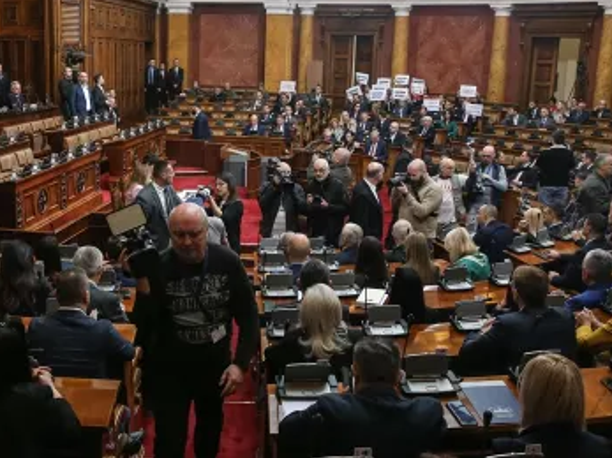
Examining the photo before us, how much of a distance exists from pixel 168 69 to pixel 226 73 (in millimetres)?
1746

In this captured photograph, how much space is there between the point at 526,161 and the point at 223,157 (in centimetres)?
497

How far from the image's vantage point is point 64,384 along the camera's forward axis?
124 inches

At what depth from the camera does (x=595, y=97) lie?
16866mm

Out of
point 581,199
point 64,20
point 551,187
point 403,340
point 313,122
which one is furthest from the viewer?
point 313,122

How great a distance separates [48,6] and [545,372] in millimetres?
12920

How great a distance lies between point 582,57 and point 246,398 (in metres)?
14.8

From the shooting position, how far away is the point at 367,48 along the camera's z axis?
19.4 m

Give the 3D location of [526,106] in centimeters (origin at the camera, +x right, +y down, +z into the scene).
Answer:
(518, -291, 1813)

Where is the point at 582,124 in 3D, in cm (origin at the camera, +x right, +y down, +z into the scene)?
(542, -207, 1522)

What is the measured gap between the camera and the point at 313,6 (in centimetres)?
1893

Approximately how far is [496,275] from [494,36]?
13809 mm

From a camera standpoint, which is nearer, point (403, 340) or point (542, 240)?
point (403, 340)

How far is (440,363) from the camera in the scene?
11.3 ft

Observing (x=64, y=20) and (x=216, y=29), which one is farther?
(x=216, y=29)

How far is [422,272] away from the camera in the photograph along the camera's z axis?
5112mm

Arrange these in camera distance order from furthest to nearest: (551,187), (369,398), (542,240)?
(551,187), (542,240), (369,398)

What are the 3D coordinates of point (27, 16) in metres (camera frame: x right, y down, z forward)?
(-5.31, -4.06, 13.64)

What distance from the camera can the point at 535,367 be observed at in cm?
263

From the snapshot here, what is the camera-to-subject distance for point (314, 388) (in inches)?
127

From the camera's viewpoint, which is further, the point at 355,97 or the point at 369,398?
the point at 355,97

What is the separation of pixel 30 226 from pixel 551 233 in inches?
209

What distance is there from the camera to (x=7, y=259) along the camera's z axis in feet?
12.9
